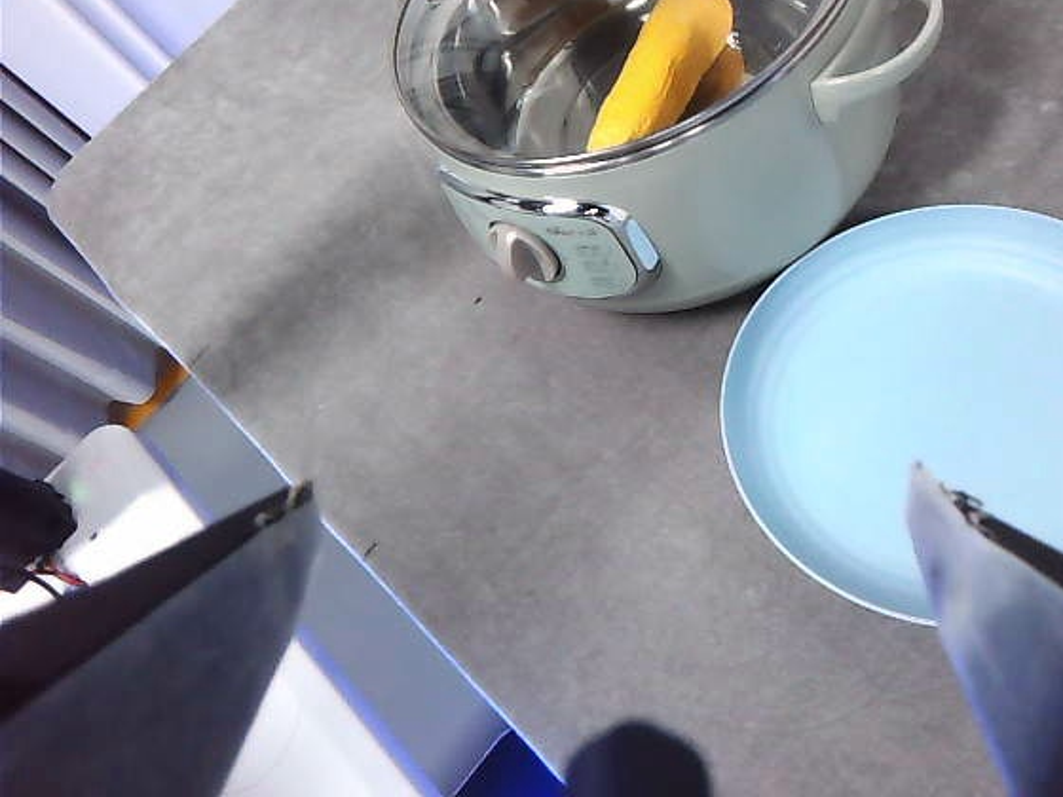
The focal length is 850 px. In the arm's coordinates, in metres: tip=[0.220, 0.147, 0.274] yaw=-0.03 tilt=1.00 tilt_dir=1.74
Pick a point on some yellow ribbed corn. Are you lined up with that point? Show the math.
Yellow ribbed corn: pixel (686, 33)
Going straight down, the gripper lands at: (807, 763)
Error right in the picture ≈ -0.014 m
Error up in the picture ≈ 0.334 m
Picture right, in the arm's axes = (cos(yaw), sin(yaw)) = (cos(-0.03), sin(-0.03)) = (1.000, -0.030)
Picture up, in the arm's axes = (-sin(yaw), cos(yaw)) = (0.030, 1.000)
Move = error right * picture right + error up * picture up = -0.014 * (1.000, -0.030) + 0.334 * (0.030, 1.000) = (-0.004, 0.334) m
Goal = tip + move = (0.220, 0.147) + (-0.004, 0.334) = (0.216, 0.481) m
Distance to move = sqrt((-0.004)^2 + 0.334^2) = 0.334 m
Lined up (within 0.02 m)? 0.334 >= 0.02, so no
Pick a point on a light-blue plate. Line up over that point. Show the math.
Light-blue plate: pixel (980, 342)
Going straight down, the gripper lands at: (807, 763)
Error right in the picture ≈ 0.101 m
Error up in the picture ≈ 0.171 m
Picture right, in the arm's axes = (cos(yaw), sin(yaw)) = (cos(-0.03), sin(-0.03)) = (1.000, -0.030)
Picture up, in the arm's axes = (-sin(yaw), cos(yaw)) = (0.030, 1.000)
Move = error right * picture right + error up * picture up = 0.101 * (1.000, -0.030) + 0.171 * (0.030, 1.000) = (0.106, 0.168) m
Goal = tip + move = (0.220, 0.147) + (0.106, 0.168) = (0.326, 0.315) m
Distance to move = sqrt(0.106^2 + 0.168^2) = 0.199 m
Already lined up (within 0.02 m)? 0.199 >= 0.02, so no
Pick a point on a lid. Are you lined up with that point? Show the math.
Lid: pixel (513, 57)
Going straight down, the gripper lands at: (807, 763)
Error right in the picture ≈ -0.117 m
Error up in the picture ≈ 0.360 m
Picture right, in the arm's axes = (cos(yaw), sin(yaw)) = (cos(-0.03), sin(-0.03)) = (1.000, -0.030)
Picture up, in the arm's axes = (-sin(yaw), cos(yaw)) = (0.030, 1.000)
Move = error right * picture right + error up * picture up = -0.117 * (1.000, -0.030) + 0.360 * (0.030, 1.000) = (-0.106, 0.364) m
Goal = tip + move = (0.220, 0.147) + (-0.106, 0.364) = (0.114, 0.511) m
Distance to move = sqrt((-0.106)^2 + 0.364^2) = 0.379 m
Lined up (within 0.02 m)? 0.379 >= 0.02, so no
